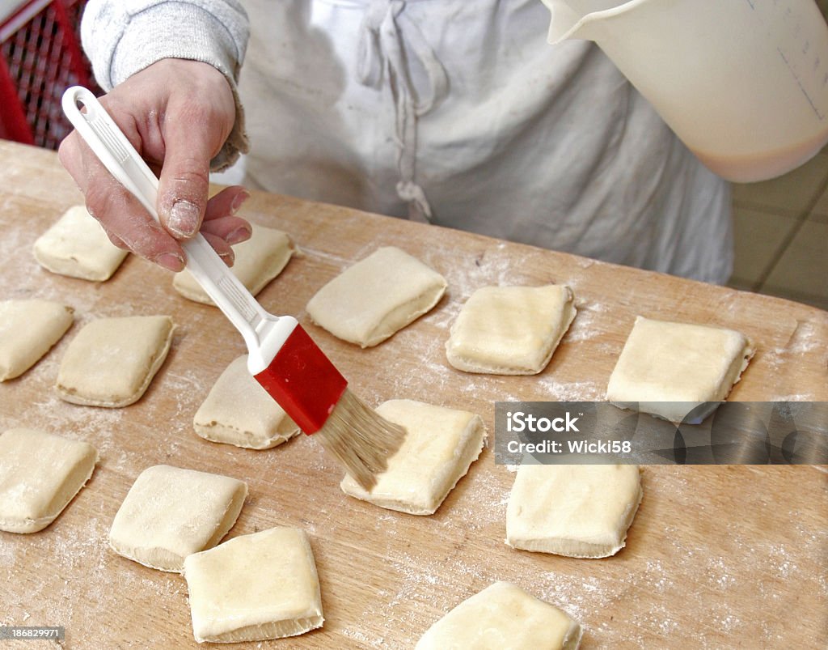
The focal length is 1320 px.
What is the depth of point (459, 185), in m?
0.80
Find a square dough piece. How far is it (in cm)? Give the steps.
Pixel: (677, 367)
Endpoints: (607, 385), (754, 350)
Size in the image = sqrt((754 - 607)^2 + (385 - 350)^2) = 151 px
Real size: about 7.2 cm
Depth = focal length * real size / size in the image = 1320 * 7.2 / 151 = 62.9 cm
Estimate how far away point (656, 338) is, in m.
0.64
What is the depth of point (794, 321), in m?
0.65
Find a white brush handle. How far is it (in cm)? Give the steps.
Pixel: (194, 248)
Endpoints: (67, 91), (273, 354)
Size in the image = sqrt((273 - 67)^2 + (354 - 91)^2) = 334 px
Real size: about 15.1 cm
Depth = focal length * real size / size in the image = 1320 * 15.1 / 334 = 59.7 cm
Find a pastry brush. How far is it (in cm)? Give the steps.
Pixel: (255, 325)
Endpoints: (66, 93), (381, 471)
Size in the image = sqrt((381 - 66)^2 + (471 - 93)^2) = 492 px
Real size: about 22.3 cm
Depth = focal length * real size / size in the image = 1320 * 22.3 / 492 = 59.8 cm
